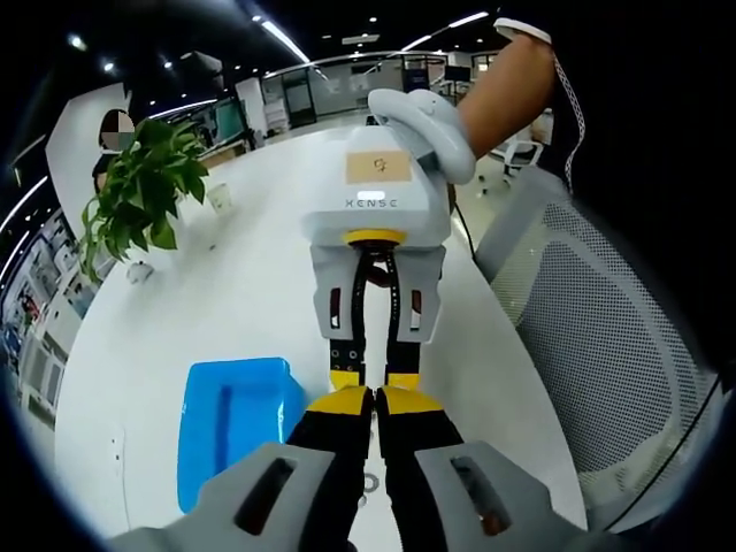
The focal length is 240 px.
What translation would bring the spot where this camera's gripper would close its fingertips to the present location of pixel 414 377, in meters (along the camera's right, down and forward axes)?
(0.024, 0.008, 0.035)

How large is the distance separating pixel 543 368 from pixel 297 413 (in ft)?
0.925

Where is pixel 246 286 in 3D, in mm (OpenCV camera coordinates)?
(-200, 15, 348)

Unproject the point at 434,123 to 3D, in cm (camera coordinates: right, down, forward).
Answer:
(2.6, -6.4, 8.4)

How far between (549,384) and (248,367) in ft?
1.087

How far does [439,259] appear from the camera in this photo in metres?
0.149

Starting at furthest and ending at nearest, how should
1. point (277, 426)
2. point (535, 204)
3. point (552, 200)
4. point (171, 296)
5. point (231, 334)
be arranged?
point (171, 296) > point (231, 334) > point (535, 204) > point (552, 200) > point (277, 426)

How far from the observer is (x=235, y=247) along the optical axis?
43.9 centimetres

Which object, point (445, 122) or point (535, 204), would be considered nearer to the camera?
point (445, 122)

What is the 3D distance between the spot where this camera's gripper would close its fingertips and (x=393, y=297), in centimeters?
6.1

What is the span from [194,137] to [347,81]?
5.847 meters

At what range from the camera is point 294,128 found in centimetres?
506.5

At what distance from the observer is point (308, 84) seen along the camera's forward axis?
432.0cm

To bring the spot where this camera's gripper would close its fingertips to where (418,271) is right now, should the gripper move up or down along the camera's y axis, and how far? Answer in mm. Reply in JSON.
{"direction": "up", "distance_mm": 62}

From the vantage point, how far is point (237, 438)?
0.181 meters

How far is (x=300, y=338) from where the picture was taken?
27.2 cm

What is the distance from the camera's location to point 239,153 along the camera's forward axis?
7.447ft

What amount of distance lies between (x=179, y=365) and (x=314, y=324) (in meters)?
0.221

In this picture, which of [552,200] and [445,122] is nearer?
[445,122]

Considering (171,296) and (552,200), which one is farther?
(171,296)

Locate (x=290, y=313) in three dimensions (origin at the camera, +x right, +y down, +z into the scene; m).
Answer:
(-0.107, 0.047, 0.301)

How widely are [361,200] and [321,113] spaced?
20.995ft

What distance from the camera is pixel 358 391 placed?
10.9cm

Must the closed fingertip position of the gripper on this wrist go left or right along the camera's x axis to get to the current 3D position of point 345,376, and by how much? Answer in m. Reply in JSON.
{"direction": "left", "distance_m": 0.022}

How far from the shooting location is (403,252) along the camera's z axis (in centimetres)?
14.9

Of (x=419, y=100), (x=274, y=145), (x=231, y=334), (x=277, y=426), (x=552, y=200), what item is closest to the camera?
(x=419, y=100)

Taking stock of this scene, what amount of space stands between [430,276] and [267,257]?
332 mm
